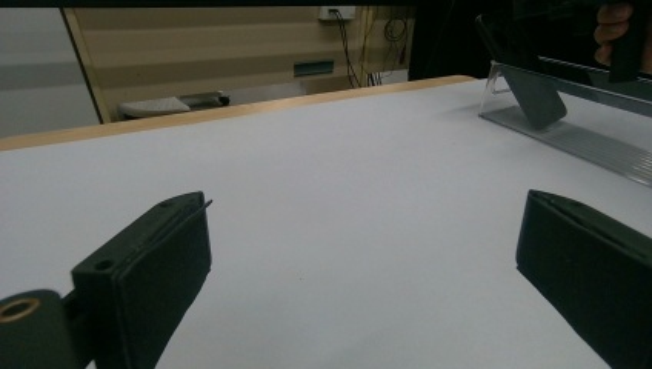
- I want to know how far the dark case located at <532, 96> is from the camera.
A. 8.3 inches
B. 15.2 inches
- B
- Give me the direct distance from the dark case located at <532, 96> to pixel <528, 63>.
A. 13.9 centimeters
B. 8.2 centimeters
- B
